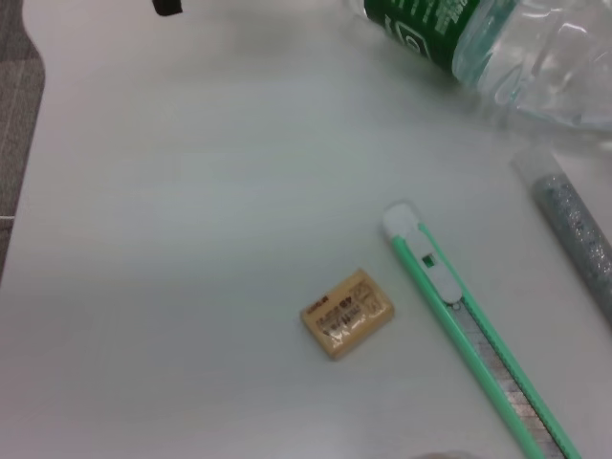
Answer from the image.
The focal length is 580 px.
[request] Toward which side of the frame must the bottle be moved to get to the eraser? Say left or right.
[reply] Left
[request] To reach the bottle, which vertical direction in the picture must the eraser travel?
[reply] Up
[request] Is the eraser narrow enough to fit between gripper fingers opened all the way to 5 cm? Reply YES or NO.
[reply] YES
